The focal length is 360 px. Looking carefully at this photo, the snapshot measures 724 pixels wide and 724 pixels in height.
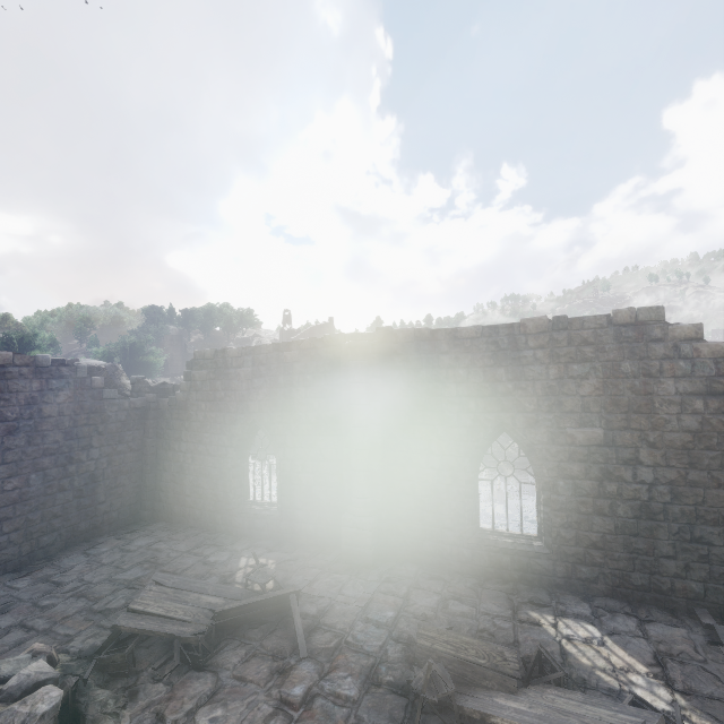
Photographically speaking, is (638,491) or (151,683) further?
(638,491)

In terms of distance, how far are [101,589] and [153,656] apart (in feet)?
12.6

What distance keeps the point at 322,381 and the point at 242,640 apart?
6931 millimetres

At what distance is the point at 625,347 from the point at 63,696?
13.0 metres

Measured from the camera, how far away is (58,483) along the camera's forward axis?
475 inches

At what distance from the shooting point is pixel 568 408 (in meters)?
9.24

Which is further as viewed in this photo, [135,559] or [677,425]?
[135,559]

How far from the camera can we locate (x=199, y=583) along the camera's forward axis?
8.73m

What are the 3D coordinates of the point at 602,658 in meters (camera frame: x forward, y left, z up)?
(6.89, -4.57, -5.65)

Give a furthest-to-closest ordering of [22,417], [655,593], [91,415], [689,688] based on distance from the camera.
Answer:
1. [91,415]
2. [22,417]
3. [655,593]
4. [689,688]

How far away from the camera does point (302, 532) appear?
12.2 metres

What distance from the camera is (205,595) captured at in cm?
845

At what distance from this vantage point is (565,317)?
926cm

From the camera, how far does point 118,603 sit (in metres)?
9.27

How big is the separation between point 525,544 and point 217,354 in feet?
38.7

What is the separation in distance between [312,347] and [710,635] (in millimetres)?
11696

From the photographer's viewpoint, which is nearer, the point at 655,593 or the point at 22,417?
the point at 655,593

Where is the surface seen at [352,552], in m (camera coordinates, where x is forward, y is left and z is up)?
(10.60, 0.28, -5.58)

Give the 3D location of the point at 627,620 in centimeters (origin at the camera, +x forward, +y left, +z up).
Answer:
(794, -582, -567)

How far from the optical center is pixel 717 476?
810cm

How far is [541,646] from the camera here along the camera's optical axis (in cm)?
650

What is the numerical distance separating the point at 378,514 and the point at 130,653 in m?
6.41

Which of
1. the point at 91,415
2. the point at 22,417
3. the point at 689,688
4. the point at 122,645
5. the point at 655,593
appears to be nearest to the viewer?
the point at 689,688
